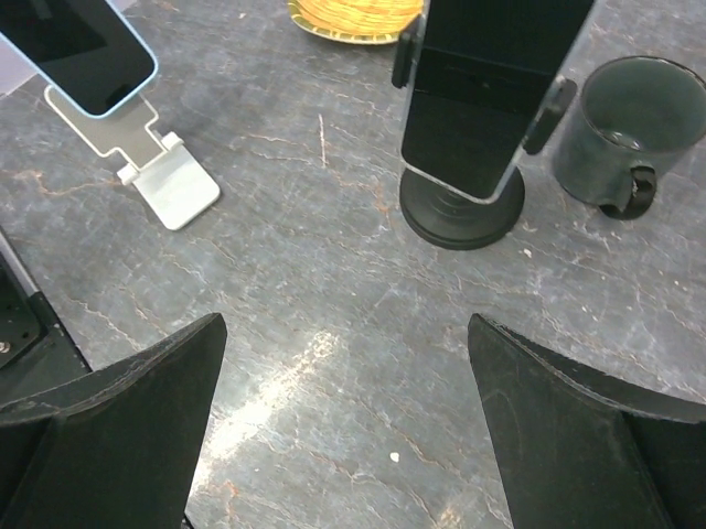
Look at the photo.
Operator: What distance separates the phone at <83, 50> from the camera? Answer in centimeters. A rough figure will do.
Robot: It's about 33 cm away.
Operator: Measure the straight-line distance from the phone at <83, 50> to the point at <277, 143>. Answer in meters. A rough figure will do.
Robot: About 0.18 m apart.
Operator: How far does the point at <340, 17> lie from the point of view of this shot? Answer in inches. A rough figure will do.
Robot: 20 in from the camera.
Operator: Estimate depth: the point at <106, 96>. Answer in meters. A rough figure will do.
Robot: The camera is 0.36 m from the point at <106, 96>.
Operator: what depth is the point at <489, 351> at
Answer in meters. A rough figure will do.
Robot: That's 0.13 m.
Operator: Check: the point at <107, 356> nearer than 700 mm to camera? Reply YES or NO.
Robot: YES
